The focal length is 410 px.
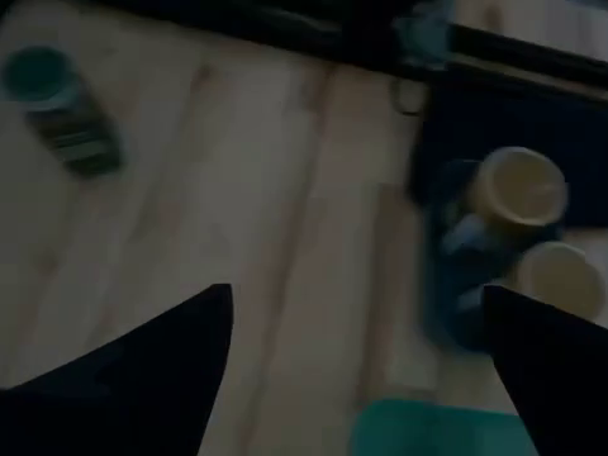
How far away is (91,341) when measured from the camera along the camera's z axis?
0.32 meters

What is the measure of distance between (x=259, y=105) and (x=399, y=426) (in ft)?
1.03

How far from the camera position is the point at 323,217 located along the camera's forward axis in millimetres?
373

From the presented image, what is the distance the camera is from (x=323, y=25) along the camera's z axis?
43.4 centimetres

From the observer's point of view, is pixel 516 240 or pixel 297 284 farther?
pixel 297 284

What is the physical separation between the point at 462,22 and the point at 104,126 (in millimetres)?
402

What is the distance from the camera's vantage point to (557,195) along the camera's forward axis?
10.46 inches

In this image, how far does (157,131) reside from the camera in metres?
0.40

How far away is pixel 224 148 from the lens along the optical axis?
392 mm

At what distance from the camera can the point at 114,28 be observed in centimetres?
43.6

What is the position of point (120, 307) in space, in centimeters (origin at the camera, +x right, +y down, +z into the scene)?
(-14.5, 6.3, 33.4)

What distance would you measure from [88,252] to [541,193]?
0.35 metres

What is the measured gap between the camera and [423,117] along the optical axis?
416mm

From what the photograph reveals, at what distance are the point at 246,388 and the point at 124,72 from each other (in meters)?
0.32

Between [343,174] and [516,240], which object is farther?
[343,174]

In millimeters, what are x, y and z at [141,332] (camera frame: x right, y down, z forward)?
(-30, 20, 79)

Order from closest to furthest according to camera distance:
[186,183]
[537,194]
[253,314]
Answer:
1. [537,194]
2. [253,314]
3. [186,183]

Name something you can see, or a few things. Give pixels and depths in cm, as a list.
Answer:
- green-lidded jar [58,108]: 28.5 cm
